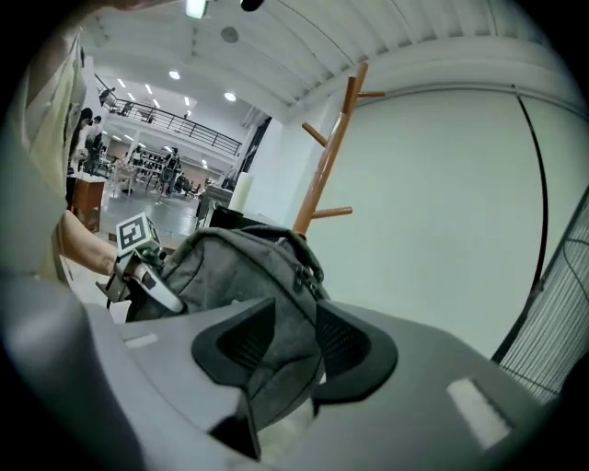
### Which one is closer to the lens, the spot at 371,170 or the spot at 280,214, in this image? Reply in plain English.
Between the spot at 371,170 and the spot at 280,214, the one more in the foreground is the spot at 371,170.

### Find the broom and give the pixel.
I can't see the broom here.

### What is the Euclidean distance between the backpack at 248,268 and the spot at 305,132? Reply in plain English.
A string stretched from the backpack at 248,268 to the spot at 305,132 would measure 1.80 m.

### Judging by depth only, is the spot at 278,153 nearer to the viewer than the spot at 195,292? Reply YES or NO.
NO.

